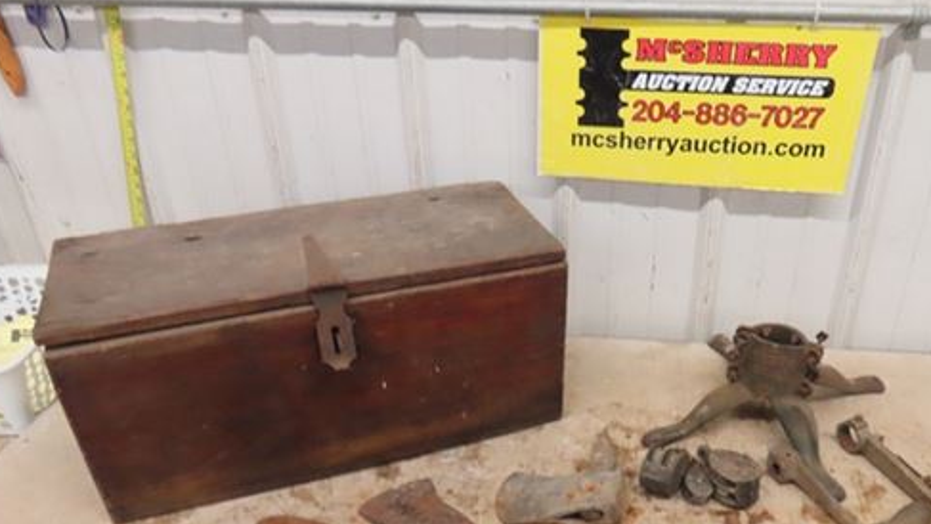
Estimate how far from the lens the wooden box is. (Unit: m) It's roughly 1.36 m from the lens.
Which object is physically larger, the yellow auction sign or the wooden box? The wooden box, by longest dimension.
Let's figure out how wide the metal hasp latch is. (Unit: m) Somewhere near 0.04 m.
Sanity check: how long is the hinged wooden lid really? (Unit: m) It comes to about 0.68 m.
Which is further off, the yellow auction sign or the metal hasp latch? The yellow auction sign, it's more distant.
